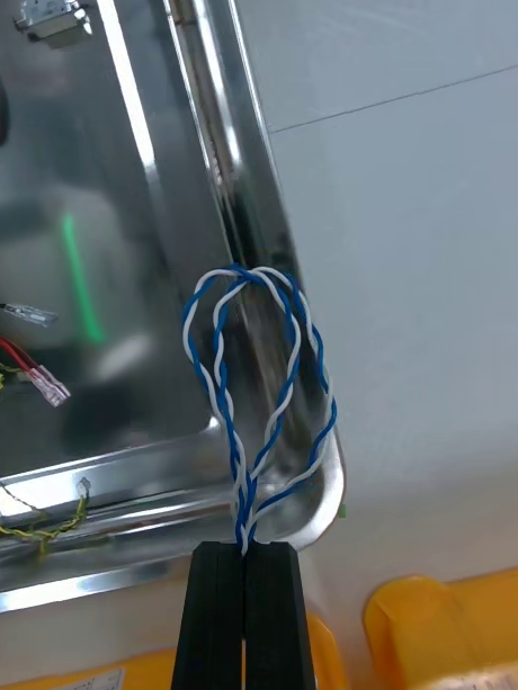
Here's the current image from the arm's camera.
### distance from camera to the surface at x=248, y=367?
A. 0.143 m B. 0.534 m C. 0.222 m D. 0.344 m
C

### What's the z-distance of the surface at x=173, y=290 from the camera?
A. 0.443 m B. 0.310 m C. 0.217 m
C

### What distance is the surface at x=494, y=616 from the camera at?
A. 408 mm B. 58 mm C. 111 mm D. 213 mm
D

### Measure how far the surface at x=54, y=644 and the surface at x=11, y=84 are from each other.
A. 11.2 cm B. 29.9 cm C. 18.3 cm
B

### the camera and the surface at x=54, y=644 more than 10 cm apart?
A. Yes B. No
A

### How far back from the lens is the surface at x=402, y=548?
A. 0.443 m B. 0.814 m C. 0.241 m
C

